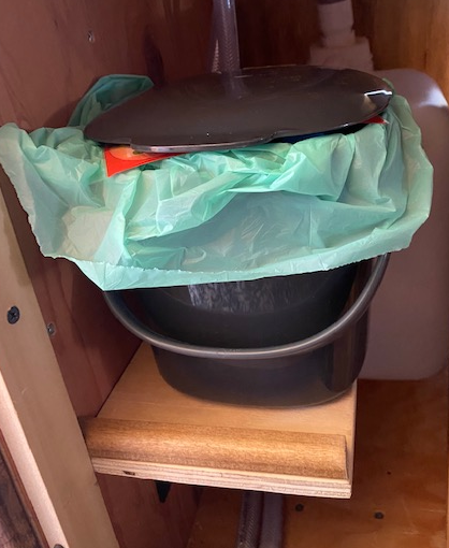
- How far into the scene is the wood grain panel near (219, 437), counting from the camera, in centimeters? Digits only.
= 70.5
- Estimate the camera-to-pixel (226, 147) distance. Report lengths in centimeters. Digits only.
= 59.8
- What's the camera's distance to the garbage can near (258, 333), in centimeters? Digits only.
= 68.3
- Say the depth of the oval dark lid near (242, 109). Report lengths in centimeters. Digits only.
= 63.4
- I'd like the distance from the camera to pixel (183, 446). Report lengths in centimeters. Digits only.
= 70.7
